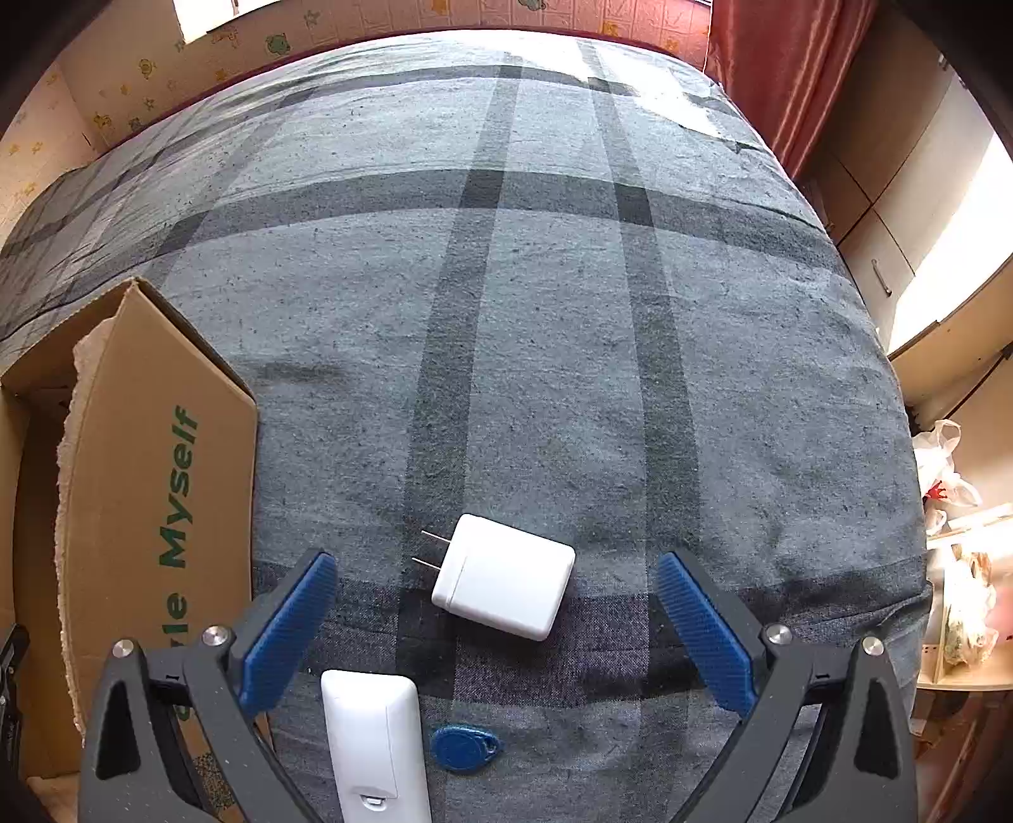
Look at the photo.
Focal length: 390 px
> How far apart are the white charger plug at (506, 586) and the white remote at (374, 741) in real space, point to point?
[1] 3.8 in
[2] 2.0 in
1
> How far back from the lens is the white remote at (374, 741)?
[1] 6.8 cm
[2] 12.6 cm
2
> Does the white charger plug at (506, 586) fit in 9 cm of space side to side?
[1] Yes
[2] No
1
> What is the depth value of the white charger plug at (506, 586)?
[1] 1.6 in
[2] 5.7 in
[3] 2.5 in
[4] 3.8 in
2
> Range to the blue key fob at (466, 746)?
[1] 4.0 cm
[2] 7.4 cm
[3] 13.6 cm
3
